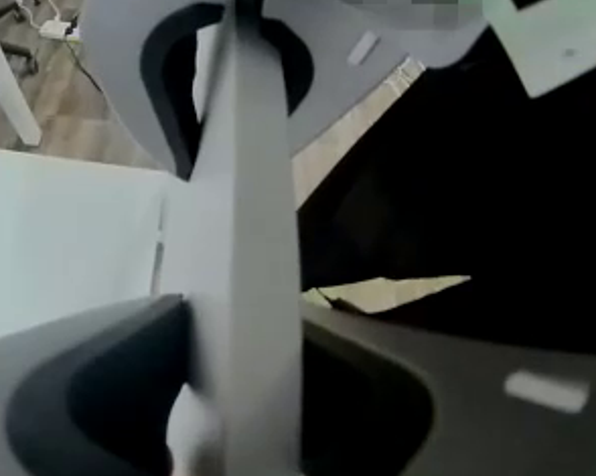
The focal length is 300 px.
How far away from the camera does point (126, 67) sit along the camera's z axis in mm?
83

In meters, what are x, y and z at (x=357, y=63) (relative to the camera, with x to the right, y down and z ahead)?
(0.024, -0.060, 0.100)

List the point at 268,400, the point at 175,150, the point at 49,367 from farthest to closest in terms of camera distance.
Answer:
the point at 175,150
the point at 268,400
the point at 49,367

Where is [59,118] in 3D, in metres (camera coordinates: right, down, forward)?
(-0.824, -0.382, 0.791)

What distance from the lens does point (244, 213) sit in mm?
68

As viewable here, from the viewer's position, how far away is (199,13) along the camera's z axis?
74mm

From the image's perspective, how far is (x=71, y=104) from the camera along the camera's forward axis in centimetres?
81.6

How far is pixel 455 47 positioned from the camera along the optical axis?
8.4cm

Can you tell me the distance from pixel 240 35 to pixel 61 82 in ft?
4.04

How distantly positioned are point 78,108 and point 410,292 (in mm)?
1371

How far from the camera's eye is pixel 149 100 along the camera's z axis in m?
0.10

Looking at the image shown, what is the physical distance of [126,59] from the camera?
8.0 centimetres

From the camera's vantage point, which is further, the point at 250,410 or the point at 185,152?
the point at 185,152

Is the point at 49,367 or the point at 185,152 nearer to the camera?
the point at 49,367

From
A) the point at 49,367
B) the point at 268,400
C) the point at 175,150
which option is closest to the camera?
the point at 49,367

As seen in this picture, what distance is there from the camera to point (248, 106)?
0.07 m

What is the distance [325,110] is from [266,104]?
46 mm

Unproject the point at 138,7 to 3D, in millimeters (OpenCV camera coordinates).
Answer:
(-47, -71, 67)

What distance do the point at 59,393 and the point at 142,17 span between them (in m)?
0.10

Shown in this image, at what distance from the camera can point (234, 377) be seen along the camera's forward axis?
0.193 feet

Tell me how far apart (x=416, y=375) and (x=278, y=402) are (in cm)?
2.6

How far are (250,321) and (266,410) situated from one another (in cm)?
1.8

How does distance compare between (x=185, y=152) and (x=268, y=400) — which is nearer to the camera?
(x=268, y=400)
